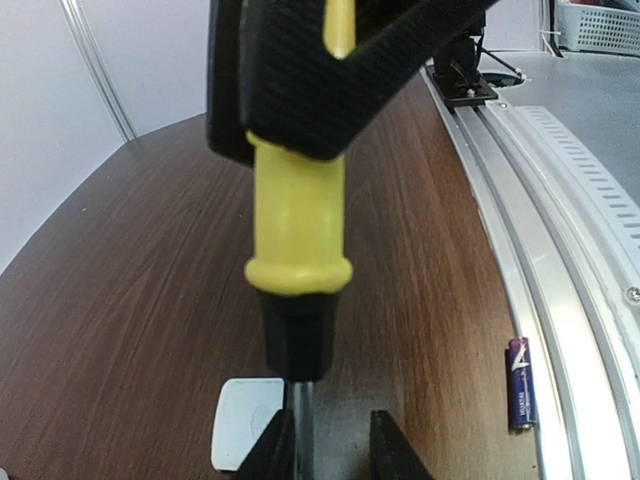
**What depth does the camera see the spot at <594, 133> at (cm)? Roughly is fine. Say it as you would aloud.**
twenty-six centimetres

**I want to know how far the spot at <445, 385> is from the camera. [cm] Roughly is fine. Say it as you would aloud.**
fourteen centimetres

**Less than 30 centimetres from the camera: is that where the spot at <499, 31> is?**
no

